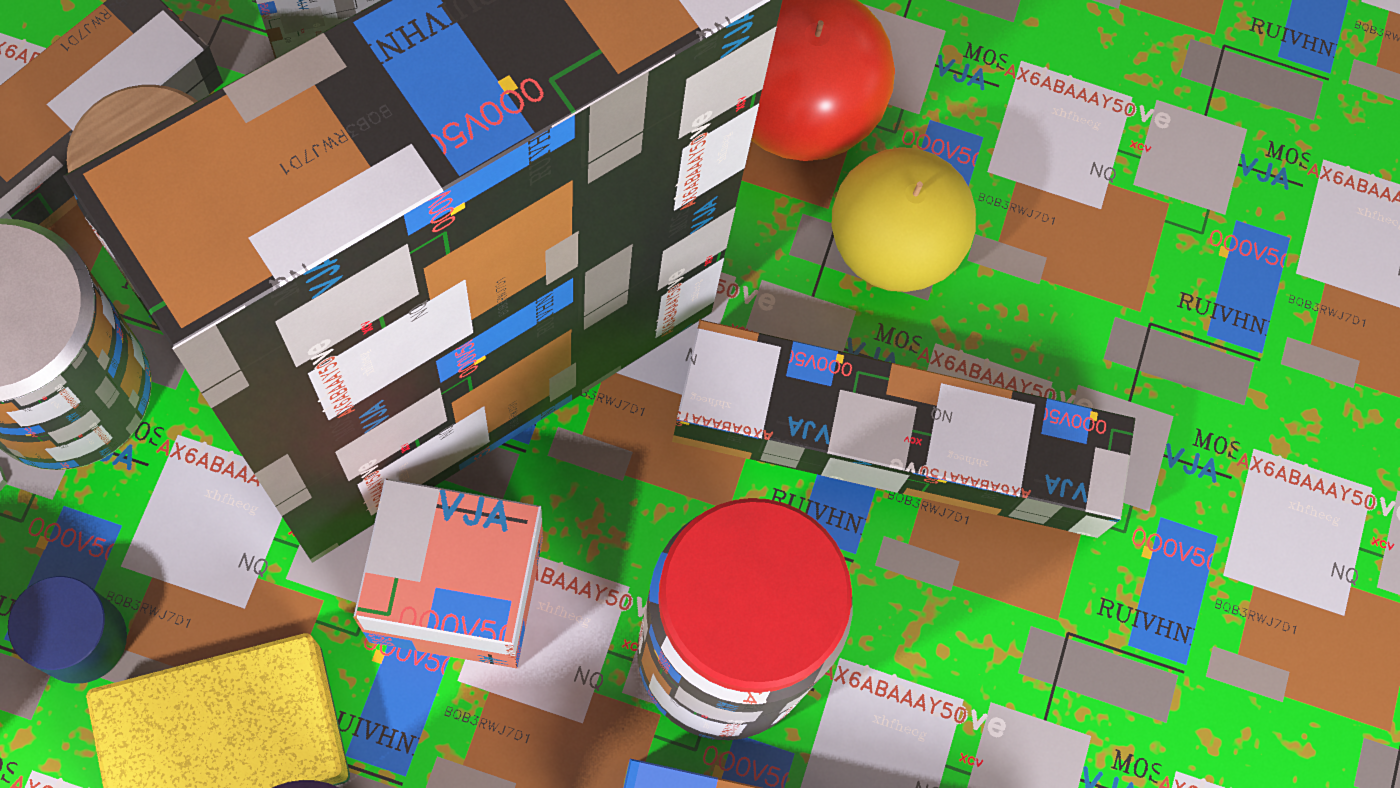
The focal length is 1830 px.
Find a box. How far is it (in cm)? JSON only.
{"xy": [435, 228], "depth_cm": 54.6}
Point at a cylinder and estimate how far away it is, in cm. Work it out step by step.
Location: (67, 630)
Edges: (19, 596), (115, 665)
Size in the image = √((115 - 19)² + (665 - 596)²) = 118 px
Physical size ≈ 4.9 cm
Depth = focal length × physical size / size in the image = 1830 × 4.9 / 118 = 76.0 cm
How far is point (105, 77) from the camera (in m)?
0.80
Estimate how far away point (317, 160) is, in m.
0.53
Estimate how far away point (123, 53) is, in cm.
80.6
